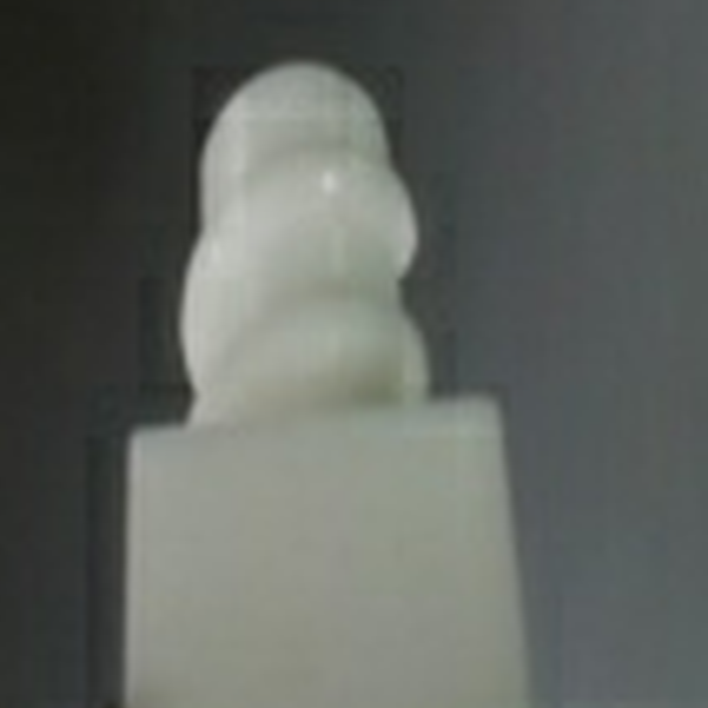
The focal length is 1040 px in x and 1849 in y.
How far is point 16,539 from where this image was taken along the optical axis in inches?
6.84

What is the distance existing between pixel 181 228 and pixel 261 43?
2.1cm

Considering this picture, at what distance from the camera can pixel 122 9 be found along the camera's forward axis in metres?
0.161

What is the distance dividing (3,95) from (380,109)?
6.0 centimetres

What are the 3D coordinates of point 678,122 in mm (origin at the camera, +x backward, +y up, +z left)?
(-175, 21, -52)

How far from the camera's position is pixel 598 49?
0.172m

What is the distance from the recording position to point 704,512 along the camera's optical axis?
0.189 meters

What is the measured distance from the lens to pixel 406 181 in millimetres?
172

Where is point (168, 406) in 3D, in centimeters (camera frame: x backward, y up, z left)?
(-17.3, -0.5, 3.1)

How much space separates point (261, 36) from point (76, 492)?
5.4 centimetres

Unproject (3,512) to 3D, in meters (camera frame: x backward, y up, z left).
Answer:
(-0.173, -0.015, 0.059)

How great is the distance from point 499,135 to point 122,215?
2.43 inches

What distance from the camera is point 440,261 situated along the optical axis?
0.574 feet

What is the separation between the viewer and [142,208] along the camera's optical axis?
0.166 meters

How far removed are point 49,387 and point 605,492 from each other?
0.313 ft

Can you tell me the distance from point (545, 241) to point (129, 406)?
0.071 m

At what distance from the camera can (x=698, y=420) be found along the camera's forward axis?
186mm

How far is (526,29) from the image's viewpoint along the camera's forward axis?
0.170m

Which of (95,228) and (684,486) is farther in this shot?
(684,486)
